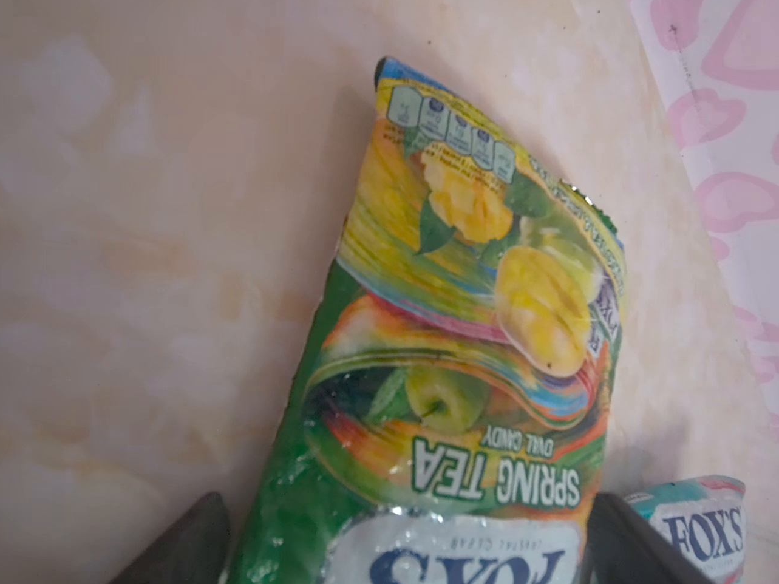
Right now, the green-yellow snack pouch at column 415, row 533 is 0.9 centimetres from the gripper tips.
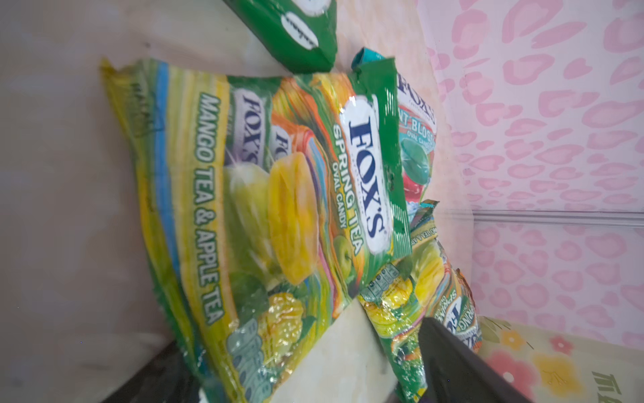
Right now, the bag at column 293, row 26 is 13.3 centimetres from the gripper tips.
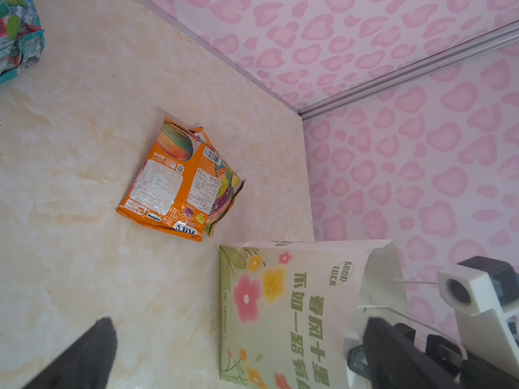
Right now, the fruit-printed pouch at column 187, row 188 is 32.4 centimetres from the gripper tips.
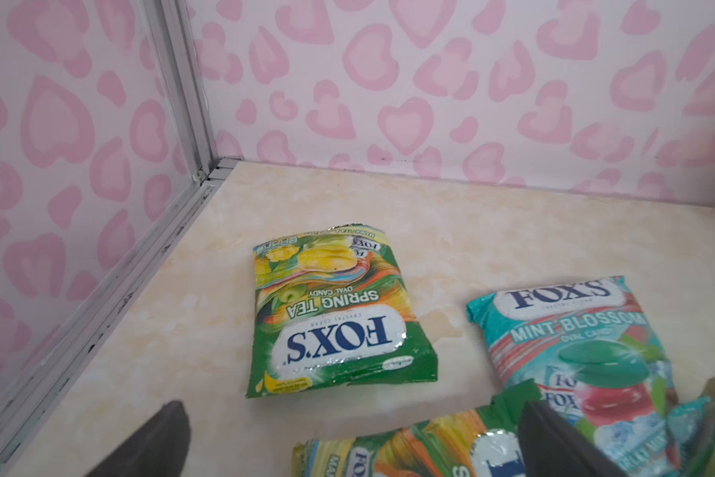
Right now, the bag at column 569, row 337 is 22.2 centimetres from the gripper tips.
